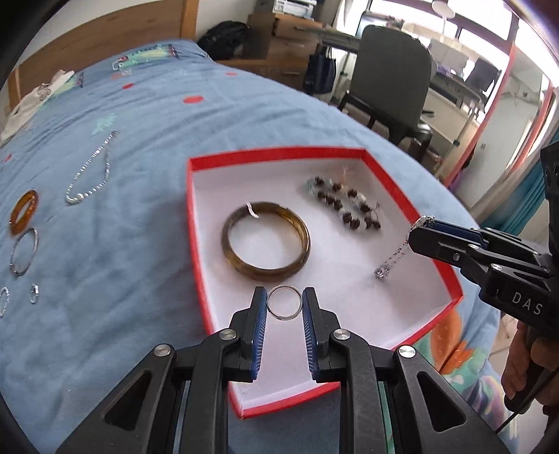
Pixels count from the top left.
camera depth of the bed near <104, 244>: 14 centimetres.
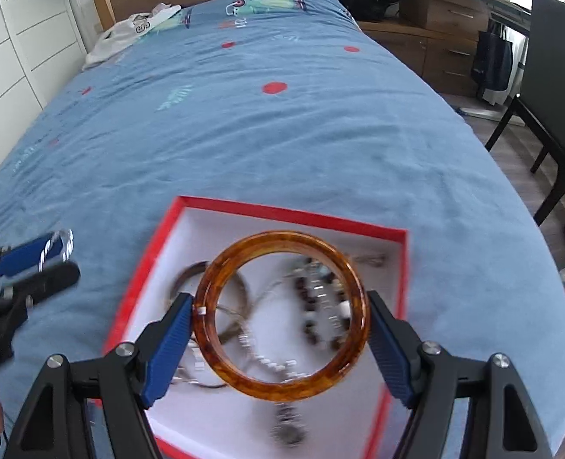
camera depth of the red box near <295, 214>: 21 centimetres.
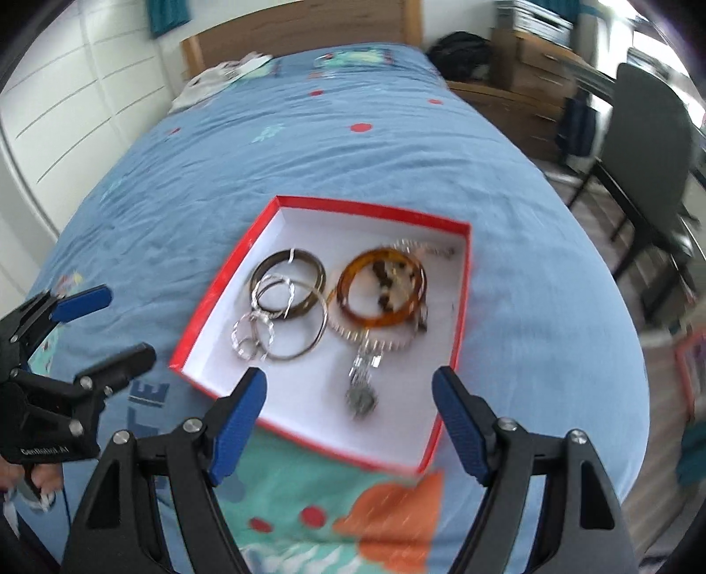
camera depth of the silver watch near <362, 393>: 18 centimetres.
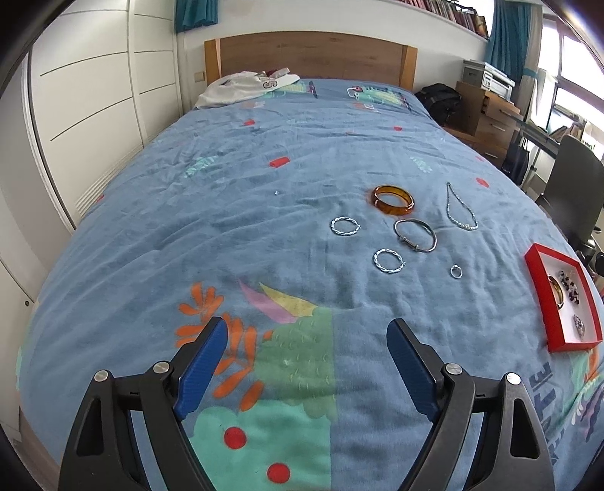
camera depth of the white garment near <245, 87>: 102 centimetres.
